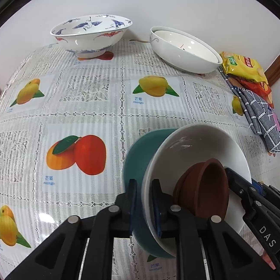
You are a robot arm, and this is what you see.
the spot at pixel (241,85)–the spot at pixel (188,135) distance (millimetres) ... 443
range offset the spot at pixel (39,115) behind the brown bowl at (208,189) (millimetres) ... 45
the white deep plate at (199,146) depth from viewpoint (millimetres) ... 130
